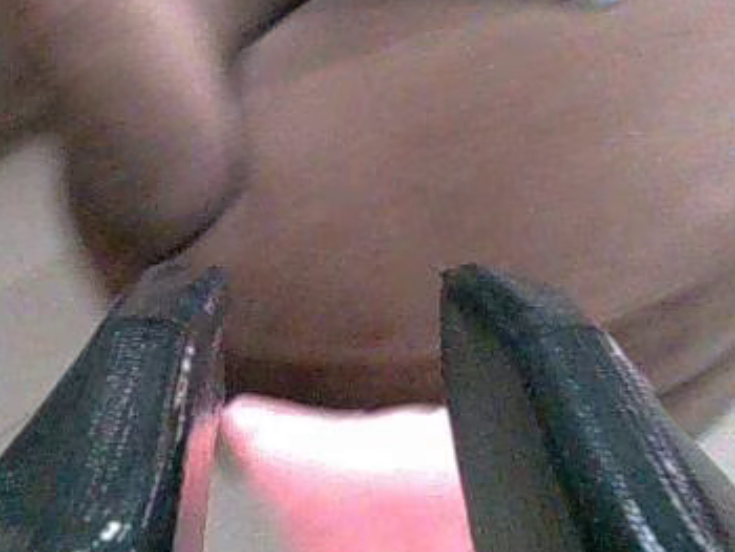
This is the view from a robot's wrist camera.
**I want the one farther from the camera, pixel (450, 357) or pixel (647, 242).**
pixel (647, 242)

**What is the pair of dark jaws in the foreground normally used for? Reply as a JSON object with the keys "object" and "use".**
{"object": "gripper jaws", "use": "grasping and holding things"}

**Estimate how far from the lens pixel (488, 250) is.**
around 58.3 cm

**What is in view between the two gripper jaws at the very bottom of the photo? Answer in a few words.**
a bright pink and white area

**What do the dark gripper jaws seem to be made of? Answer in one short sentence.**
They seem to be made of dark plastic or rubber.

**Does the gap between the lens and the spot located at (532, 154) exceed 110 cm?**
no

